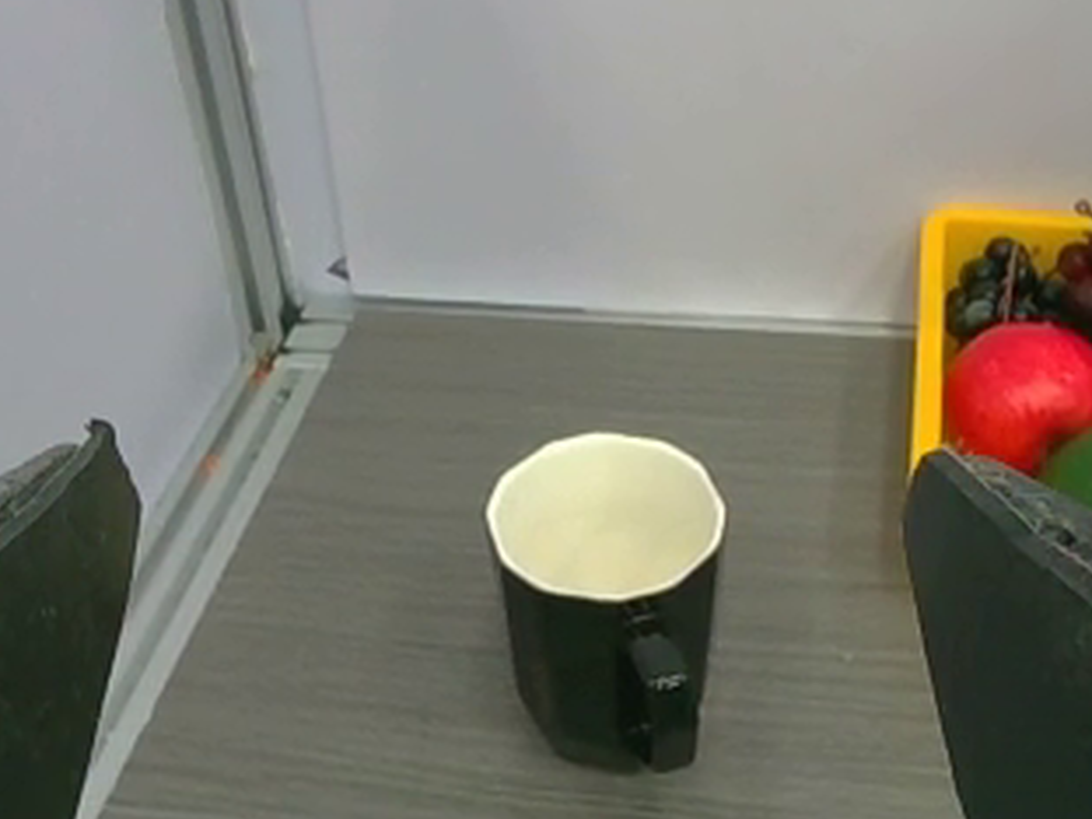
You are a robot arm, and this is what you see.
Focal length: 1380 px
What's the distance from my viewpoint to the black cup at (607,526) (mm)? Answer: Roughly 520 mm.
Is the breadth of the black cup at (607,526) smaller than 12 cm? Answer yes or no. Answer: yes
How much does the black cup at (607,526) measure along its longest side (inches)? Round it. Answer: 5 in, roughly.
